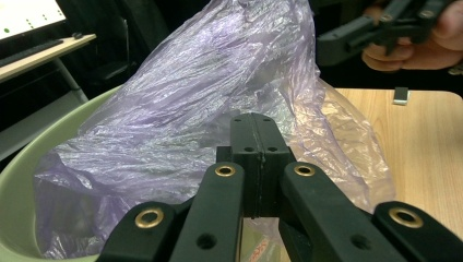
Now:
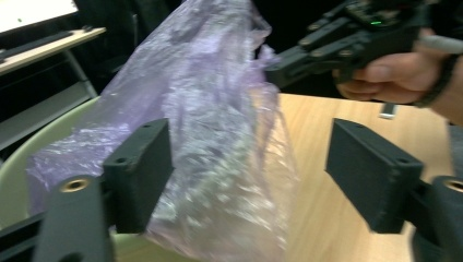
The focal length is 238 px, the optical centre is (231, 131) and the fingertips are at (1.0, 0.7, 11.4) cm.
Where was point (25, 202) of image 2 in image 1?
[31, 220]
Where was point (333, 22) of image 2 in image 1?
out of view
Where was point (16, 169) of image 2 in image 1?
[15, 180]
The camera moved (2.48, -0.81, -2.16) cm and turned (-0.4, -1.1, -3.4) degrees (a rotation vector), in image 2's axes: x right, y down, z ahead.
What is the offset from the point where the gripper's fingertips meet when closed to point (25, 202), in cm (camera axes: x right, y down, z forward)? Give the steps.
Same point in image 1: (31, 220)
Lens distortion: small
Without the rotation = (31, 220) rotated by (0.4, 1.1, 3.4) degrees = (34, 205)
Disparity in x = 34 − 25 = 9 px, too small to triangulate
Depth by eye ≈ 19.4 cm
Right of the camera ≈ -17.0 cm
Down from the camera ≈ 5.9 cm
Offset = (right, down, depth) − fingertips = (-17.0, 5.9, 19.4) − (1.0, 0.7, 11.4) = (-18.0, 5.2, 8.0) cm
Between the fingers? no
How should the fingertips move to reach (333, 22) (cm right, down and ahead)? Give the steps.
Same point in image 1: out of view, so can't triangulate
Depth by eye ≈ 21.9 cm
Right of the camera = (x − centre x) × depth ÷ focal length = (333 − 231) × 21.9 ÷ 238 = 9.4 cm
Down from the camera = (y − centre y) × depth ÷ focal length = (22 − 131) × 21.9 ÷ 238 = -10.0 cm
Offset = (right, down, depth) − fingertips = (9.4, -10.0, 21.9) − (1.0, 0.7, 11.4) = (8.4, -10.7, 10.5) cm
Between the fingers? no
